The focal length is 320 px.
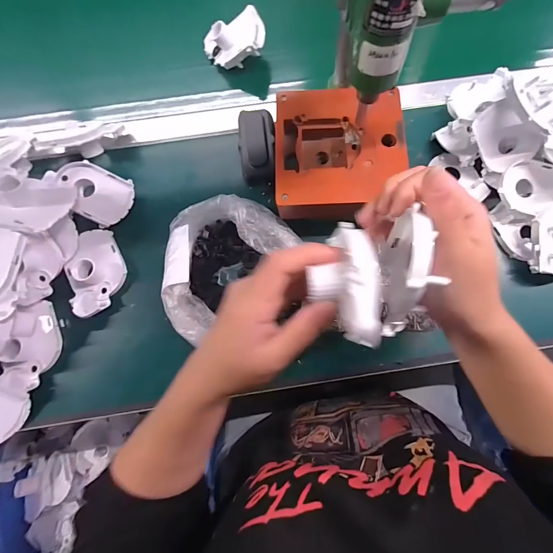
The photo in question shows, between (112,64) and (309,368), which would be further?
(112,64)

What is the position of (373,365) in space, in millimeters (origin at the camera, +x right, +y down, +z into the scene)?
(116, 104, 367)

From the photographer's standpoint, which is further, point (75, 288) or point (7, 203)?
point (75, 288)

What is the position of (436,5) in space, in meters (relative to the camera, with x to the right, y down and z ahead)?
(0.113, -0.191, 0.198)

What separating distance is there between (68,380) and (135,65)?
1.350 meters

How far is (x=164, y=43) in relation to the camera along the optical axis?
1.275m

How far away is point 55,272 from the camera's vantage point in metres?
0.412

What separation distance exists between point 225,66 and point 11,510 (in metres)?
0.821

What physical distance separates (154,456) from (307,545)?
5.45 inches

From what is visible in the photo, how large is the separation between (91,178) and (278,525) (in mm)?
422

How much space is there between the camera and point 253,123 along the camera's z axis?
0.416m

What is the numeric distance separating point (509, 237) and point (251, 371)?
36.6 cm

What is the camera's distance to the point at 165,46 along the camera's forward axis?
50.59 inches

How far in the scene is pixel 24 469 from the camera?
0.662 metres

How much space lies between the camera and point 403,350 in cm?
36.7

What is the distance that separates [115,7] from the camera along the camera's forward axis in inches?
44.83

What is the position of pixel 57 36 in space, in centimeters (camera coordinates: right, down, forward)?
(-76.2, -85.3, 115.5)

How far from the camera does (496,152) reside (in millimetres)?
347

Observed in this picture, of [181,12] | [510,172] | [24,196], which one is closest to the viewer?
[510,172]

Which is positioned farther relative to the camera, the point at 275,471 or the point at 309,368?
the point at 309,368

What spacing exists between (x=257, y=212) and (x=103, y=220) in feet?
0.665

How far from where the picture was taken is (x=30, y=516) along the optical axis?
2.125 feet

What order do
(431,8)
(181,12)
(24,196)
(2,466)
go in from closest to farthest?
(431,8) → (24,196) → (2,466) → (181,12)
